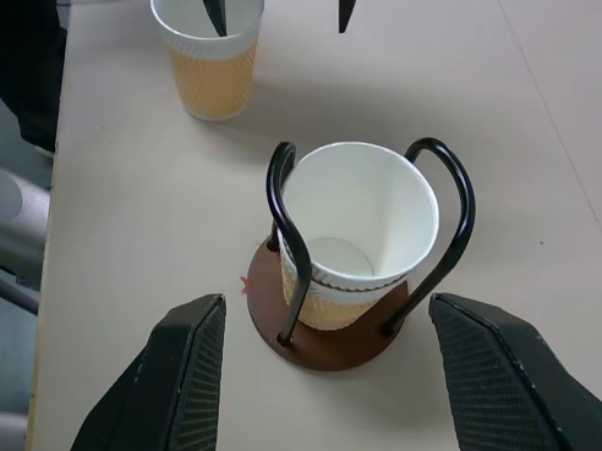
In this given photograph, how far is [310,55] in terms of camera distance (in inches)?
16.47

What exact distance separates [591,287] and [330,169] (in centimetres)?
22.7

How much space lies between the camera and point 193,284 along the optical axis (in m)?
0.312

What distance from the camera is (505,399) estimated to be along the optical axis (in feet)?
0.237

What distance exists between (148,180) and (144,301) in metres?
0.092

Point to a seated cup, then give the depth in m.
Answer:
(365, 218), 0.269 m

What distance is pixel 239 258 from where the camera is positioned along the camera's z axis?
12.79 inches

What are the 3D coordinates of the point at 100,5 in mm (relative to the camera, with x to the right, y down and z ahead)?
(-175, -193, 422)

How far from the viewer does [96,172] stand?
0.343m

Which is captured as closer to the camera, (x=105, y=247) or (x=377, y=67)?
(x=105, y=247)

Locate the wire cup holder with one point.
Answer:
(337, 350)

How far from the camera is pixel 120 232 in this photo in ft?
1.062

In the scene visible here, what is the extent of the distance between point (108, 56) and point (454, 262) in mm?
324

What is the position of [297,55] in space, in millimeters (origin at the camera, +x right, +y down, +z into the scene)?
(-3, -144, 417)

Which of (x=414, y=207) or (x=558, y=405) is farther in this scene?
(x=414, y=207)

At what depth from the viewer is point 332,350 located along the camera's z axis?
293 mm

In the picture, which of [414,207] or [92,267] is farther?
[92,267]

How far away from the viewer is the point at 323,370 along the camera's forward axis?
0.288 metres

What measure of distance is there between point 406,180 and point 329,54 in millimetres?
224
